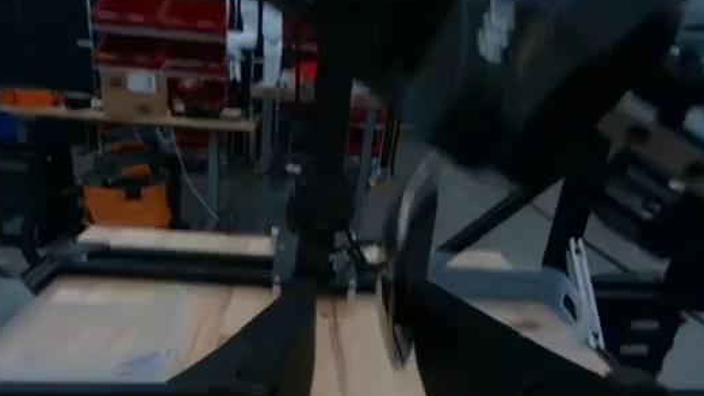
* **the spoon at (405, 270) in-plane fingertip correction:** 7 millimetres right, 13 millimetres up.
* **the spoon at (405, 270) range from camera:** 98 millimetres.
